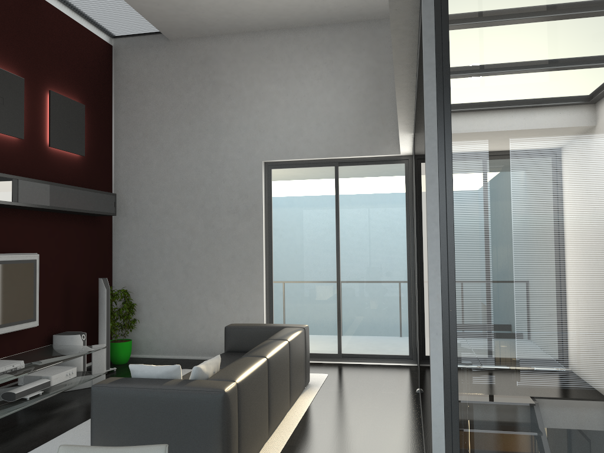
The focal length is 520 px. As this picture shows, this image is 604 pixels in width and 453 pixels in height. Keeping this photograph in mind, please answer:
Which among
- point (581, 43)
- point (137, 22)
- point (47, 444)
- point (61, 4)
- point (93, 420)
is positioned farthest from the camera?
point (137, 22)

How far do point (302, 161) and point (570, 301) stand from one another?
207 inches

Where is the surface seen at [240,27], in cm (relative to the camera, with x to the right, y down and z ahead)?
(-83, -269, 707)

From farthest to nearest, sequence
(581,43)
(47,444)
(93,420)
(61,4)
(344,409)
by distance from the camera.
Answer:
1. (61,4)
2. (344,409)
3. (47,444)
4. (93,420)
5. (581,43)

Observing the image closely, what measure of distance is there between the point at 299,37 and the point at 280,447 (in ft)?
17.3

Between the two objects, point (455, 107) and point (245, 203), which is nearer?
point (455, 107)

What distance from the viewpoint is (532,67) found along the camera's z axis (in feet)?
7.15

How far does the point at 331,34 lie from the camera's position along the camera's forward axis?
7002 millimetres

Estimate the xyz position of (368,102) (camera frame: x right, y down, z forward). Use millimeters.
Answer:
(879, -1631, 6872)

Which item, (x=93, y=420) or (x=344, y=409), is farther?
(x=344, y=409)

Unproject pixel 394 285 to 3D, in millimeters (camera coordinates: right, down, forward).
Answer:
(1208, 776, 6843)

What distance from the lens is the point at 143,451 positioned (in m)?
1.47

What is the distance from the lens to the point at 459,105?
2.23 meters

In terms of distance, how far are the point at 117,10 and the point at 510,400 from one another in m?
6.64

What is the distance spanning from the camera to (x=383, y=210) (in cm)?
691

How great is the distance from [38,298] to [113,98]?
3258mm

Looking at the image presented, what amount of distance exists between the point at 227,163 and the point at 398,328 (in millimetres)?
3202

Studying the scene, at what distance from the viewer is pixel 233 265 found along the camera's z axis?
23.5 feet

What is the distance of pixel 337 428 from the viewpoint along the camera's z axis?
4371 millimetres

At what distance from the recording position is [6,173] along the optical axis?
556cm

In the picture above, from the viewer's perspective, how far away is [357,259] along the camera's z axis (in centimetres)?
695

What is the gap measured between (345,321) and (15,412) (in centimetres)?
389

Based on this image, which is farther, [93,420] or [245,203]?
[245,203]
